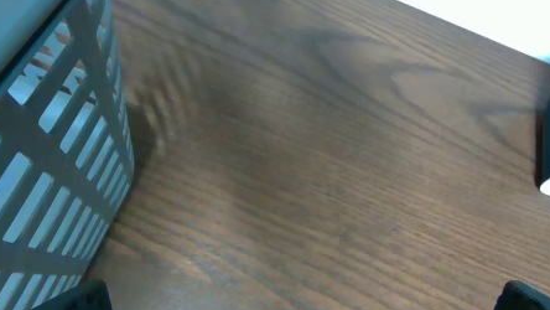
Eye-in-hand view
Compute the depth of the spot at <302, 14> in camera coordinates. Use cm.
43.5 cm

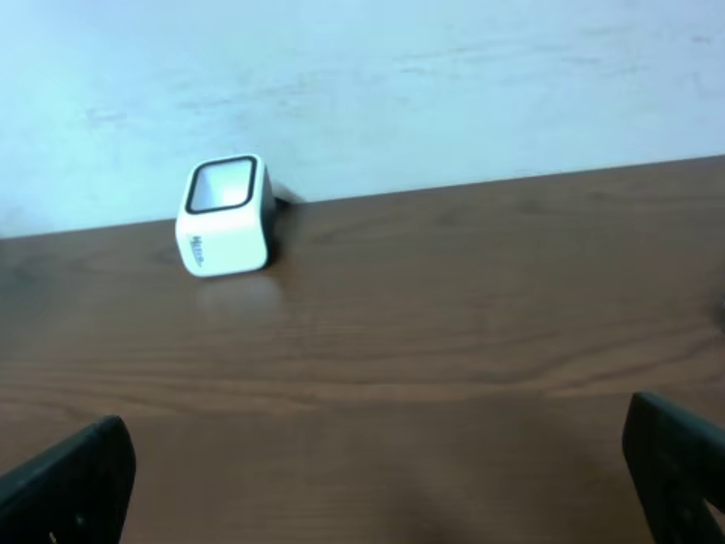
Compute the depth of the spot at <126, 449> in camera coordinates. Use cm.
9.4 cm

